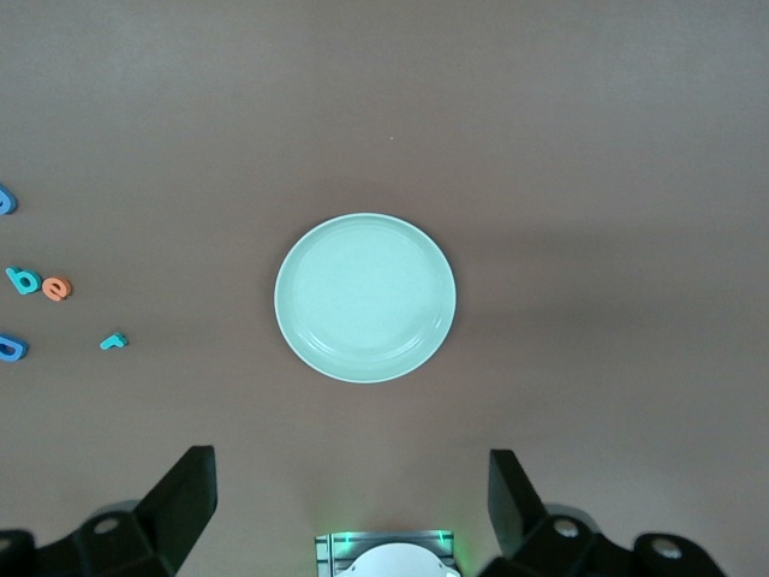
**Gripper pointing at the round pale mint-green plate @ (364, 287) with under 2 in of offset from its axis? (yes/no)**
Yes

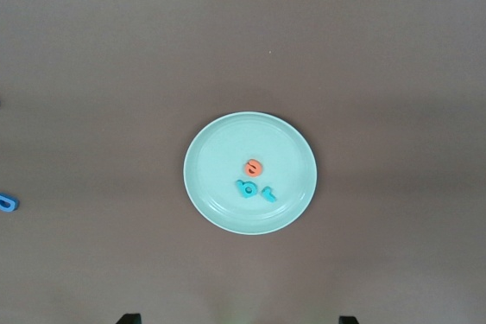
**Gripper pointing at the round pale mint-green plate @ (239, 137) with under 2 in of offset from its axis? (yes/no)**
No

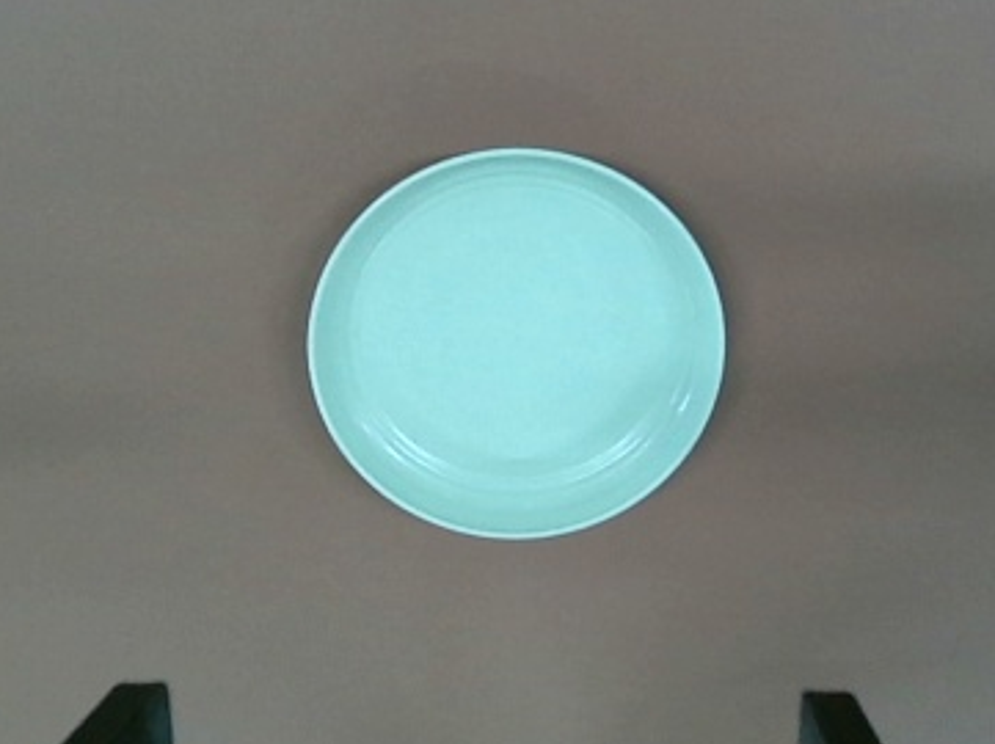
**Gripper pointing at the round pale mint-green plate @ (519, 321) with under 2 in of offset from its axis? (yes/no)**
Yes

